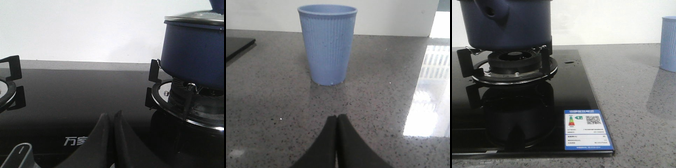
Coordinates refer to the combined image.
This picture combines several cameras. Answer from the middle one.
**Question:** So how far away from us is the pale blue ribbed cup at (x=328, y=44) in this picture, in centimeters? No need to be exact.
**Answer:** 24 cm

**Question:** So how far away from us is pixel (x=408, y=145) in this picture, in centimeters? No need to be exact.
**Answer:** 19 cm

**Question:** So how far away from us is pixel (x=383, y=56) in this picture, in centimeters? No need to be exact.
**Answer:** 40 cm

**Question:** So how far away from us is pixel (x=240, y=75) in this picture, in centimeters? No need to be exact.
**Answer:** 30 cm

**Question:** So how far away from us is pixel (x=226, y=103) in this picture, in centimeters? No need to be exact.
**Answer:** 24 cm

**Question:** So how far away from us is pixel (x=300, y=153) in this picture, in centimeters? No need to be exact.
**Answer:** 18 cm

